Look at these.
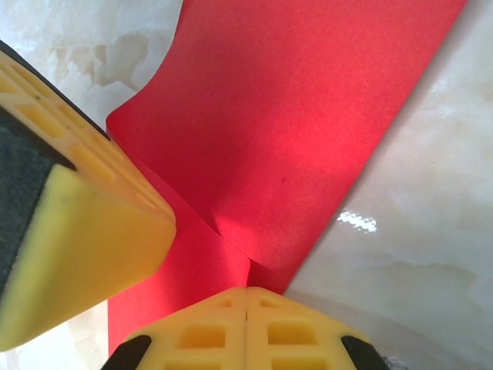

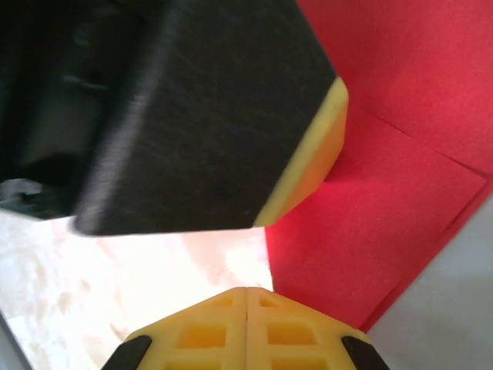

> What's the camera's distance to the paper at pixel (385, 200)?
0.087 meters
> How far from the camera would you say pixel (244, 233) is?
0.114 meters
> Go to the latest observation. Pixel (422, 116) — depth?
0.082 meters
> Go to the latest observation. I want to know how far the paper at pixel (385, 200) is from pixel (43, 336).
0.228 meters
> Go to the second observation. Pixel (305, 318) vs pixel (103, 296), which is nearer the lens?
pixel (305, 318)
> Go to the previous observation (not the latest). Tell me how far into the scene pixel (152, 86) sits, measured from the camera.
0.127 meters
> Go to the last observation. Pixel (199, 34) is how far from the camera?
0.041 meters
